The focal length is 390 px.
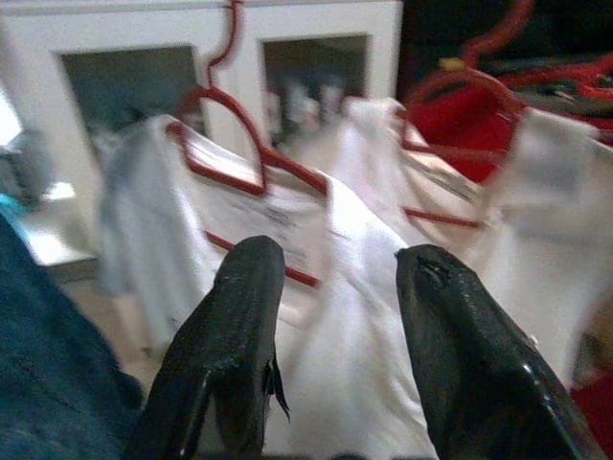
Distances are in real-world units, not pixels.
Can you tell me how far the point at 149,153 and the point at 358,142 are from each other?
0.15 metres

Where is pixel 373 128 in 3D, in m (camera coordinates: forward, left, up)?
(0.297, -0.046, 0.075)

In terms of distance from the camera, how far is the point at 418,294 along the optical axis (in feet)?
0.28

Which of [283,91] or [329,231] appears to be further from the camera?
[283,91]

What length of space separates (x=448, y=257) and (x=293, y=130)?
0.90 m

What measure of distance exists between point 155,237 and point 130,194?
1.49 inches

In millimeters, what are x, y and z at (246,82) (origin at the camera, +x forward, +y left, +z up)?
(818, 139, 304)

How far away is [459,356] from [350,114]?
0.838 feet

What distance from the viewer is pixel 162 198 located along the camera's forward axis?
28.6 centimetres

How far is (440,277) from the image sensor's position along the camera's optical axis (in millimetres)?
77

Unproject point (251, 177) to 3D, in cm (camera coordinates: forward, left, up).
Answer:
(25.8, 4.1, 3.3)

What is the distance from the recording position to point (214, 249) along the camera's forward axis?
0.28 meters

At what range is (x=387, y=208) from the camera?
30.1 cm

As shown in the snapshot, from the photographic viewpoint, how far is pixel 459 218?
298 millimetres

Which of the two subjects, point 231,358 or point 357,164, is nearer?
point 231,358

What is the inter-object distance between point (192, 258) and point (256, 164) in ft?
0.30

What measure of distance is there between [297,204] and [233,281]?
167mm

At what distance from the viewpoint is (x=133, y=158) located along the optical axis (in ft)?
0.94

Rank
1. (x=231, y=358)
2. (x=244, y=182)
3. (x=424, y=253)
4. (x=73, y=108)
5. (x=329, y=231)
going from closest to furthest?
(x=231, y=358), (x=424, y=253), (x=329, y=231), (x=244, y=182), (x=73, y=108)

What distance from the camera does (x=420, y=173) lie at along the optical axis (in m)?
0.30

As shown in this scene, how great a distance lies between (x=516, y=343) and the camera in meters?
0.06

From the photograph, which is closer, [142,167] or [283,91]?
[142,167]

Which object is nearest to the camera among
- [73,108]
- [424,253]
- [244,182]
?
[424,253]
